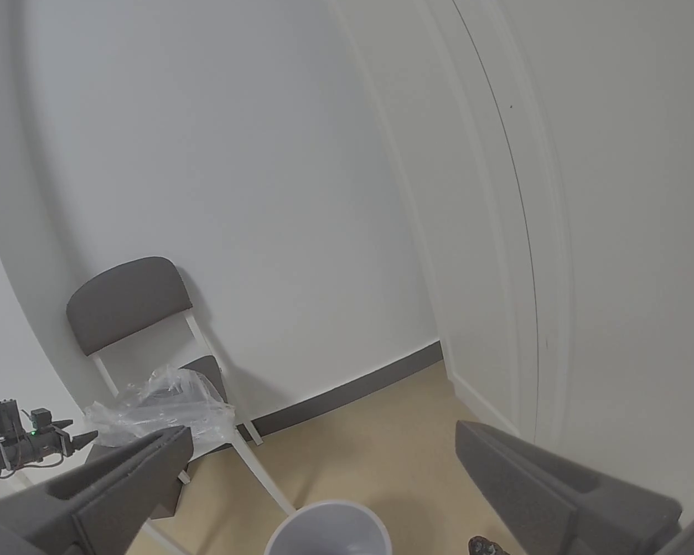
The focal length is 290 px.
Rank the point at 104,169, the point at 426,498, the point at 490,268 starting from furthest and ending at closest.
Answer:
the point at 104,169 > the point at 426,498 > the point at 490,268

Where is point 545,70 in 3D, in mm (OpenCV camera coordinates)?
(215, -218, 232)

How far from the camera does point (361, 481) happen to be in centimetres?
71.5

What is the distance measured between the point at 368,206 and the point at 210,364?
0.691m

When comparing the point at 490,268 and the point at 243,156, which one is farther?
the point at 243,156

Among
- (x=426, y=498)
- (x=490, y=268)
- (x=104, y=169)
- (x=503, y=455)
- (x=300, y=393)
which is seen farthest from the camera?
(x=300, y=393)

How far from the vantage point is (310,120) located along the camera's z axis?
2.690 feet

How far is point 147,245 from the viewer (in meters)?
0.771

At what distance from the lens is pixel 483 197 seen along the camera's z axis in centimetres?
43.2

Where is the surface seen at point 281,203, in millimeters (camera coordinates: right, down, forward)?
(-198, -227, 852)

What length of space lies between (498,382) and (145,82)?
128.2cm

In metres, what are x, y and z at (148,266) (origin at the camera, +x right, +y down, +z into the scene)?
(-0.588, -0.035, 0.734)

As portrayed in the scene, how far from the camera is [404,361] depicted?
1080 mm

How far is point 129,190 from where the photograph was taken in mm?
722

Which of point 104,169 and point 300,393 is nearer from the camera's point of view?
point 104,169

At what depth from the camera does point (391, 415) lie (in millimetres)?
936

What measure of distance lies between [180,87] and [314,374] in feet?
3.479

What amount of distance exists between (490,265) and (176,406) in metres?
0.673

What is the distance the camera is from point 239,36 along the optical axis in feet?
2.300

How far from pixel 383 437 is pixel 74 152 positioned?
1.379m

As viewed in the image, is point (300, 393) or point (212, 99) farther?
point (300, 393)

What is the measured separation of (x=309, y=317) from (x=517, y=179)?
74.9 centimetres

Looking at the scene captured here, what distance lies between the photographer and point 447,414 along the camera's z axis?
2.801 ft
